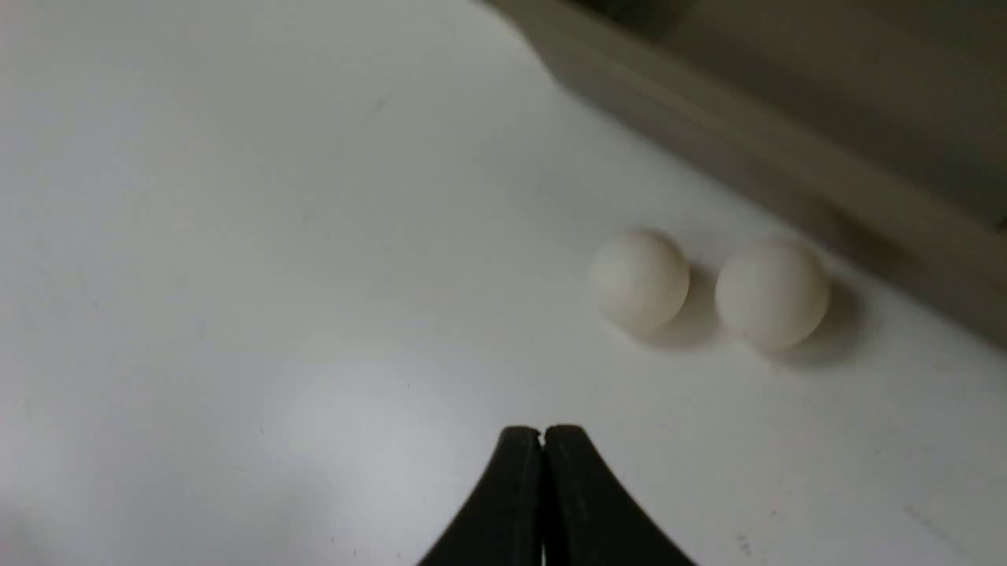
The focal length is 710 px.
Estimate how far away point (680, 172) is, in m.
0.32
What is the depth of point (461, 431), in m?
0.30
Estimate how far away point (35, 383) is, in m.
0.36
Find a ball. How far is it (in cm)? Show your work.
Location: (641, 266)
Edges: (597, 305), (683, 256)
Size in the image = sqrt((683 - 597)^2 + (305 - 256)^2) = 99 px
Real size ≈ 3.7 cm
Distance from the camera = focal length * real size / size in the image = 710 * 3.7 / 99 = 26.5 cm
